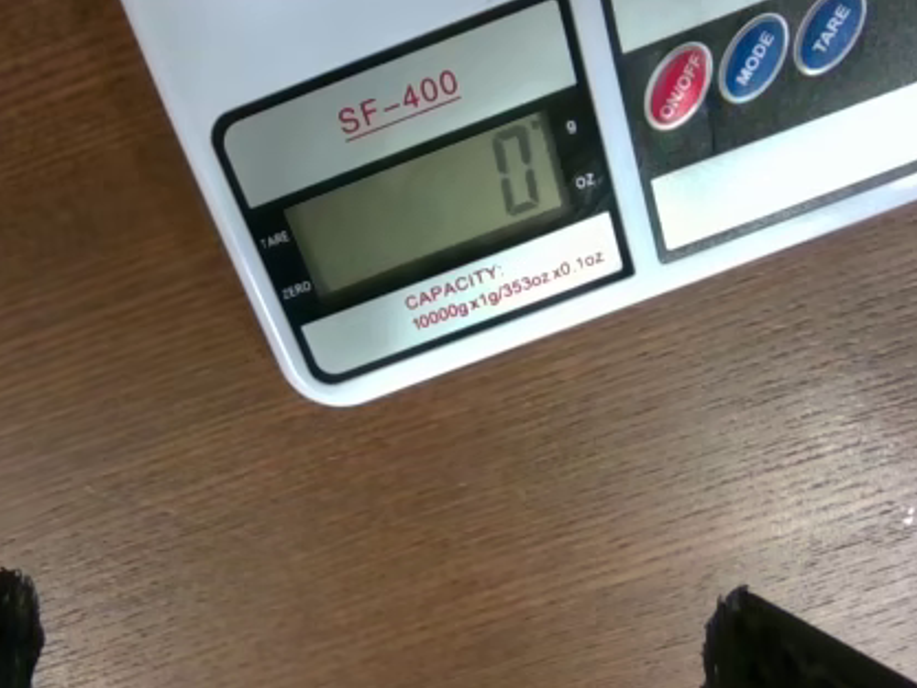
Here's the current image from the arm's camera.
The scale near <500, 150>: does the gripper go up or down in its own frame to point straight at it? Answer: Shift up.
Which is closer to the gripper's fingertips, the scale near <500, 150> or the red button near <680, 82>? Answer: Closer one's the scale.
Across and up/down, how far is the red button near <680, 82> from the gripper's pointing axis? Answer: You'd move 0.056 m right and 0.063 m up.
